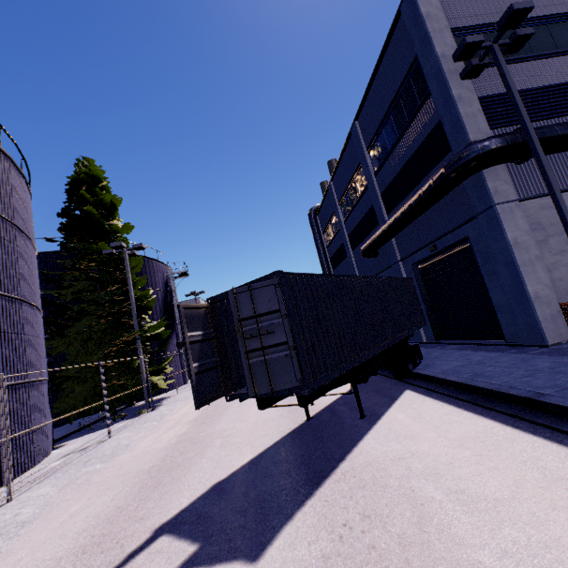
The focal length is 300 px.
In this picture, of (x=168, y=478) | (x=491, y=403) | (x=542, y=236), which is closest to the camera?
(x=491, y=403)

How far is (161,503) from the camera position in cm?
575

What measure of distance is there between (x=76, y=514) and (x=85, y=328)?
45.4 ft

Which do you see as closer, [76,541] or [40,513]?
[76,541]

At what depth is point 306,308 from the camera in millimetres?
6530

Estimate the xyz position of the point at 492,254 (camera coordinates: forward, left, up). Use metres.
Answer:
(11.14, -7.82, 1.11)

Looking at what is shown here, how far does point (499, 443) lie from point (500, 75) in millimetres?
10990

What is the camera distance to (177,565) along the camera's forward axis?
3923 millimetres

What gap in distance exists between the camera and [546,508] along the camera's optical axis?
3340 mm

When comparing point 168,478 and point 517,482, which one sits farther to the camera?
point 168,478

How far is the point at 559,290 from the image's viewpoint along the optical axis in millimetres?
10349

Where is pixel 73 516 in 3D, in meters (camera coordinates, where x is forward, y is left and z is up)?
(6.14, 4.22, -4.68)

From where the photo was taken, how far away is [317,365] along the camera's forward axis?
6.20m

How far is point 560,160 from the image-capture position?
1129cm

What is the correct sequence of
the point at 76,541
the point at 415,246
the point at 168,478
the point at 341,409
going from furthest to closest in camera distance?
the point at 415,246 > the point at 341,409 > the point at 168,478 > the point at 76,541

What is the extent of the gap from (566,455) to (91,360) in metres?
20.2

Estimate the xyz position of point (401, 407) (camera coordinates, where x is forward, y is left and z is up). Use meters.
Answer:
(7.85, -3.08, -3.22)

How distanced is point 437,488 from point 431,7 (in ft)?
54.5

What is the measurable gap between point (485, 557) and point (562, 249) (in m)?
11.8

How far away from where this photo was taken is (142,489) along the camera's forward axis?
6.65 m

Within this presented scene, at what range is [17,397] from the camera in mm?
10405

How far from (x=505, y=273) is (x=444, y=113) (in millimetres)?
6726
